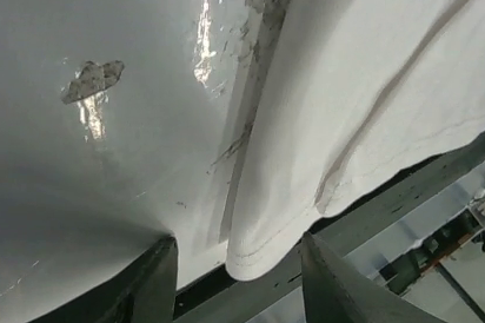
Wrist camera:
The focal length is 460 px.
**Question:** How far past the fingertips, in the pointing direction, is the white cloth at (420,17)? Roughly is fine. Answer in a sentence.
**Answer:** Measured along the approach axis, the fingertips are short of the white cloth at (420,17) by 0.03 meters.

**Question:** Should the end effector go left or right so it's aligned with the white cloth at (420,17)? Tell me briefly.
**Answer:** The white cloth at (420,17) lies to the gripper's right.

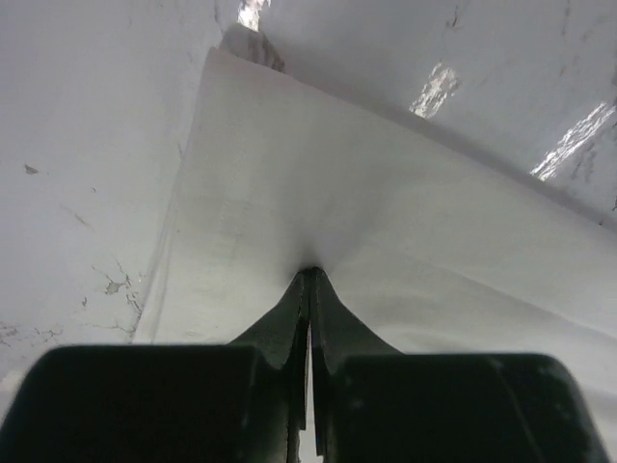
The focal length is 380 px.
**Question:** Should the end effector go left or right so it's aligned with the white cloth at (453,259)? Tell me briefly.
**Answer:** The white cloth lies to the gripper's right.

